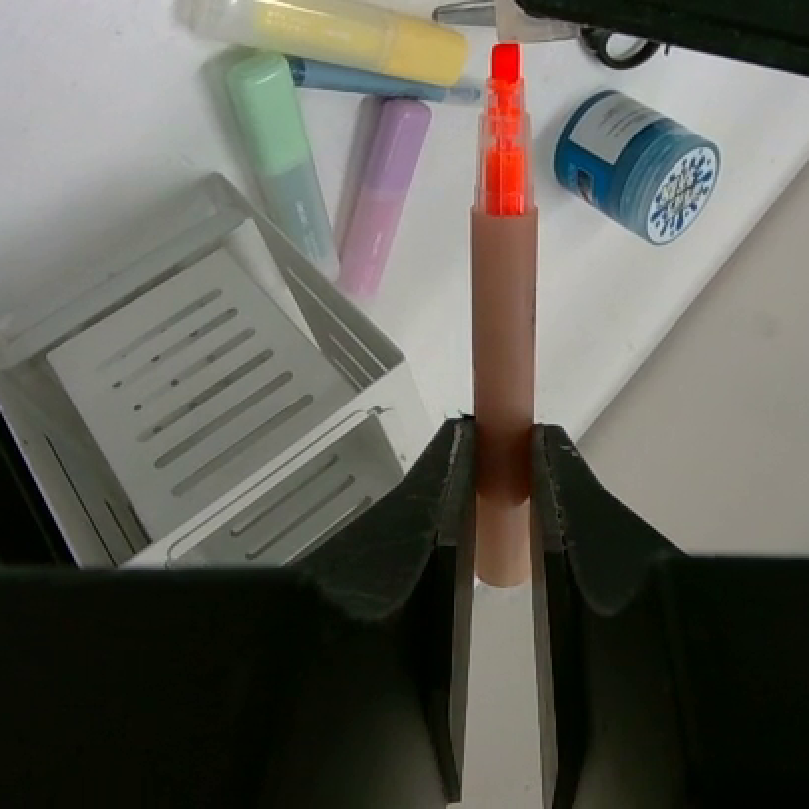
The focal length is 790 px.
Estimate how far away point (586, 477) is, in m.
0.110
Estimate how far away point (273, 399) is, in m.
0.246
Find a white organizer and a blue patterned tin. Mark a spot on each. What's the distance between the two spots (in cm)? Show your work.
White organizer: pixel (192, 379), depth ≈ 26.0 cm
Blue patterned tin: pixel (636, 168), depth ≈ 41.3 cm
Difference in the image plane ≈ 20.1 cm
Depth difference = 41.3 - 26.0 = 15.3 cm
Distance = √(difference in the image plane² + depth difference²) = √(20.1² + 15.3²) = 25.3 cm
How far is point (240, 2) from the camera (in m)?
0.267
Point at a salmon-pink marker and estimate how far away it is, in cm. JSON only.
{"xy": [505, 353], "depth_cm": 13.3}
